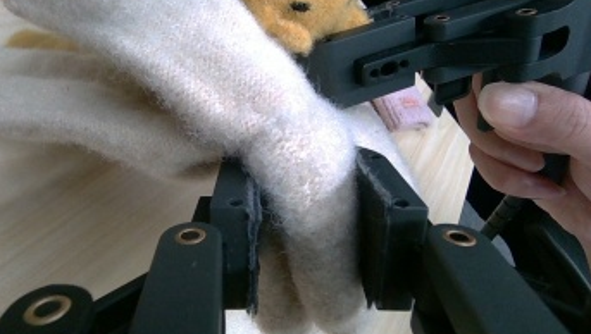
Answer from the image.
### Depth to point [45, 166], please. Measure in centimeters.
Around 16.0 centimeters

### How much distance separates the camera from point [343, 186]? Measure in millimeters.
Around 90 millimeters

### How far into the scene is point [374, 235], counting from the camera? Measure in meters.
Around 0.082 meters

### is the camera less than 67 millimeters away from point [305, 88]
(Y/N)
N

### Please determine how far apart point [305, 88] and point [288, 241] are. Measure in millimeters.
Around 38 millimeters

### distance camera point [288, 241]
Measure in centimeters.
Around 9.0 centimeters

